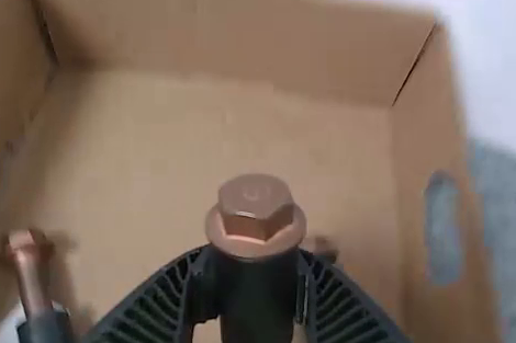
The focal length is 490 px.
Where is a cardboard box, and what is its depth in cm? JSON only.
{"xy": [111, 89], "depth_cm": 26.1}
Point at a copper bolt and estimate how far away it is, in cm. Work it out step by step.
Location: (25, 252)
Edge pixels: (25, 229), (25, 315)
Span in the image = 315 - 229 = 86 px
Actual span ≈ 3.3 cm
Depth = focal length × actual span / span in the image = 490 × 3.3 / 86 = 18.8 cm
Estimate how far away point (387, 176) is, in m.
0.26
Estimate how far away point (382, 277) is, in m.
0.23
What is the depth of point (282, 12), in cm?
22.9
